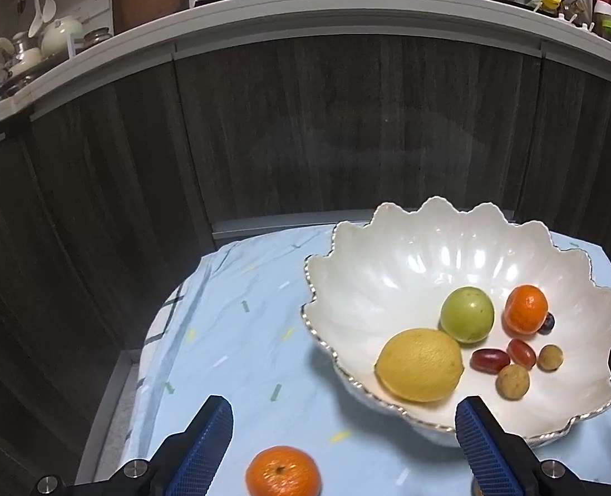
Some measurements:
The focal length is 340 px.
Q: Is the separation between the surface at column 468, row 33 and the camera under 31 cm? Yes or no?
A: No.
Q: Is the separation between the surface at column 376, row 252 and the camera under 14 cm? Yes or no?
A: No.
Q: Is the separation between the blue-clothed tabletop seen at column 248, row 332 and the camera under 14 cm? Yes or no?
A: No.
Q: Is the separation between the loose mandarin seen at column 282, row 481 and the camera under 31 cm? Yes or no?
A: Yes.
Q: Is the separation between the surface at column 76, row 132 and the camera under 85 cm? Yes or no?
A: Yes.
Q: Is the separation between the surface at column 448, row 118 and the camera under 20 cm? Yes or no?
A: No.
